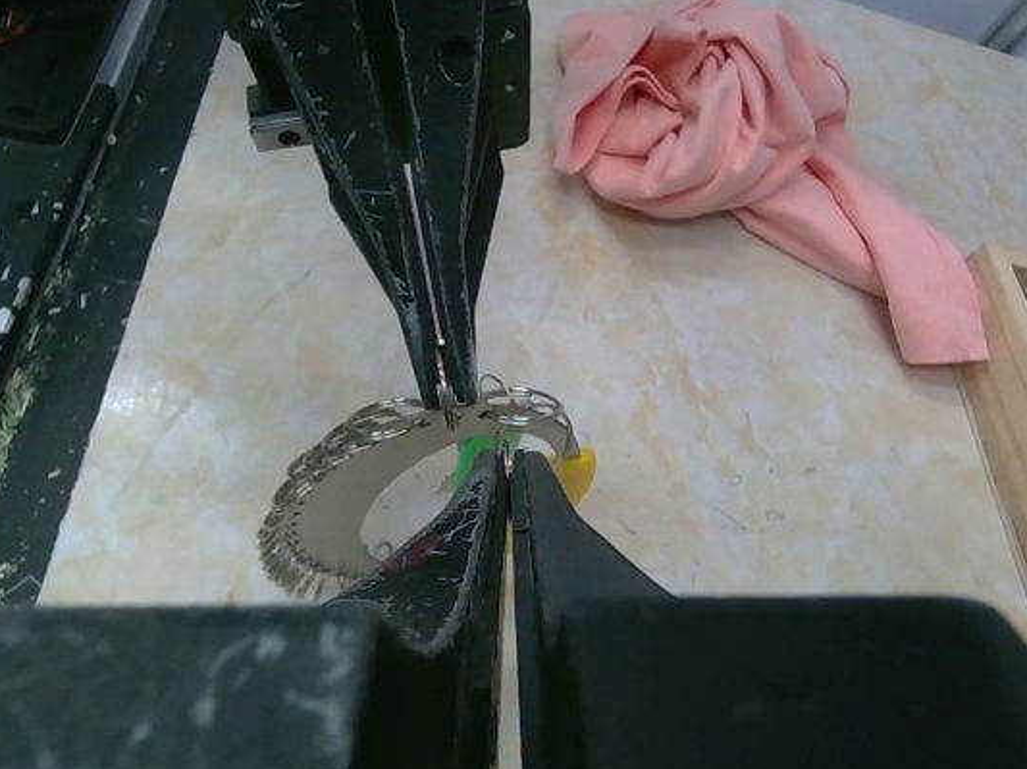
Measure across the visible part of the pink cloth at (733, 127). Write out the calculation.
Real span ≈ 28.0 cm
Opposite edges: (562, 34), (952, 247)
Span in pixels = √((952 - 562)² + (247 - 34)²) = 444 px
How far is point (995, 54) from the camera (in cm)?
71.4
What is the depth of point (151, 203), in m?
0.379
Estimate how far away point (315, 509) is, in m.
0.208
